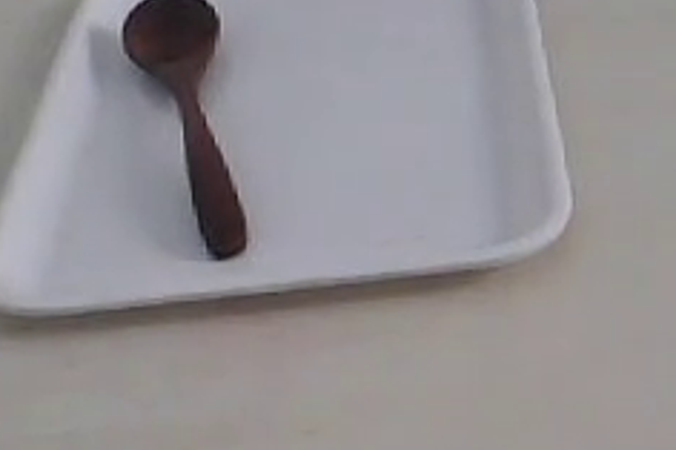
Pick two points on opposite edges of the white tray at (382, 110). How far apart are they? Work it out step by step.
Physical span ~ 19.5 cm
Opposite edges: (24, 150), (548, 92)
Span in the image = sqrt((548 - 24)**2 + (150 - 92)**2) = 527 px
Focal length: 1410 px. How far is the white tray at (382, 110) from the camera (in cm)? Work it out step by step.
Depth = focal length * physical span / span in the image = 1410 * 19.5 / 527 = 52.2 cm
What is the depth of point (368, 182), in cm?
50.1
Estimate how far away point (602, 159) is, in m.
0.503
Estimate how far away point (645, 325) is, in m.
0.425
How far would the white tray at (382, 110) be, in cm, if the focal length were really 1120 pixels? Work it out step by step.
Depth = focal length * physical span / span in the image = 1120 * 19.5 / 527 = 41.4 cm
